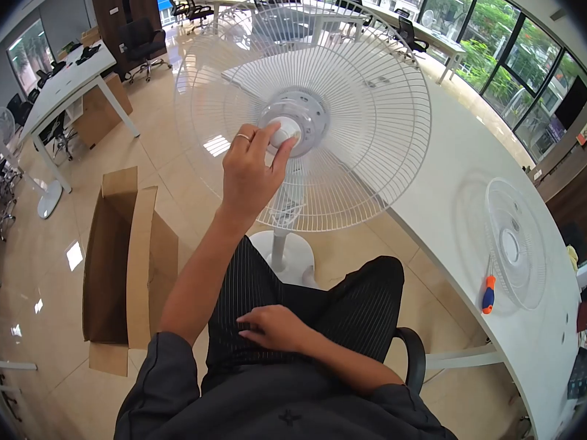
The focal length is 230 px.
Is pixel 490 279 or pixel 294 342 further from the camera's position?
pixel 490 279

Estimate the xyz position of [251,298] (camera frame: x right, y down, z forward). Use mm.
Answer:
(-107, 202, 553)

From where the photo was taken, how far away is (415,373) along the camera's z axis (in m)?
0.400

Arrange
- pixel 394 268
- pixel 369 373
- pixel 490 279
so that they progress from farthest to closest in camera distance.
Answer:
pixel 394 268
pixel 490 279
pixel 369 373

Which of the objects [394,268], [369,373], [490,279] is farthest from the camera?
[394,268]

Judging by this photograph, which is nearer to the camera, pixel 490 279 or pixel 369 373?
pixel 369 373

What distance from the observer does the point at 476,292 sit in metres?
0.414

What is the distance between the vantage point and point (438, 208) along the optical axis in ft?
1.830

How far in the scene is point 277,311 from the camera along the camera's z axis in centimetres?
37.8

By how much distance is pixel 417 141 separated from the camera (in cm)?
31.4

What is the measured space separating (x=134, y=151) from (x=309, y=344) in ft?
6.744

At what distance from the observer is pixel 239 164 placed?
9.62 inches

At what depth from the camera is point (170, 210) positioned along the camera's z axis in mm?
1351

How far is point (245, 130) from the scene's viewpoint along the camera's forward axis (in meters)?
0.260

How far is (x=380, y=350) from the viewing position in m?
0.457

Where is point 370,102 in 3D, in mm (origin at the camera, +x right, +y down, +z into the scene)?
(127, -193, 318)

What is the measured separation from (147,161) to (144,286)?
1347 millimetres

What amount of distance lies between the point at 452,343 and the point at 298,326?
1.435 meters

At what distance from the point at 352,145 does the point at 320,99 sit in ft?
0.331

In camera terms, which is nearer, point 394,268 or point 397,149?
point 397,149

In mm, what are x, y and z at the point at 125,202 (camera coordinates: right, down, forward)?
(-715, -75, 766)

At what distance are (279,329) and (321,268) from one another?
920mm

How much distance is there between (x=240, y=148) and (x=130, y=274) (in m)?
0.680
